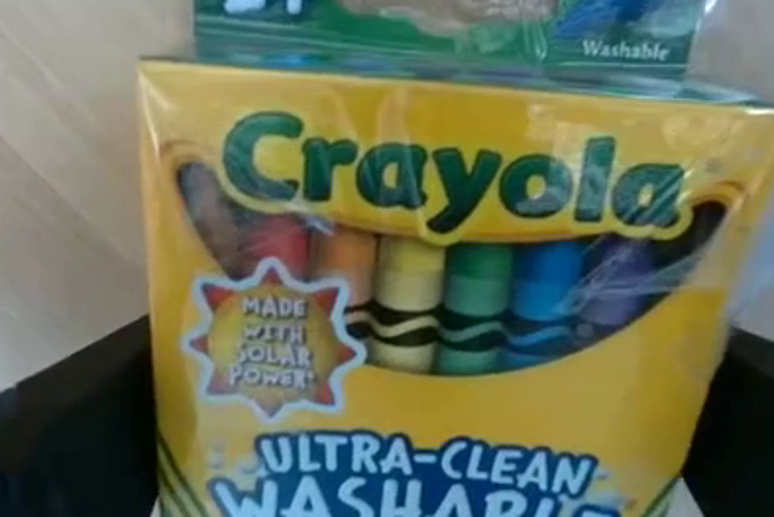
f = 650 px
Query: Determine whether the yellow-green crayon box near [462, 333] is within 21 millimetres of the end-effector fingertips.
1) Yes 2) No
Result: 2
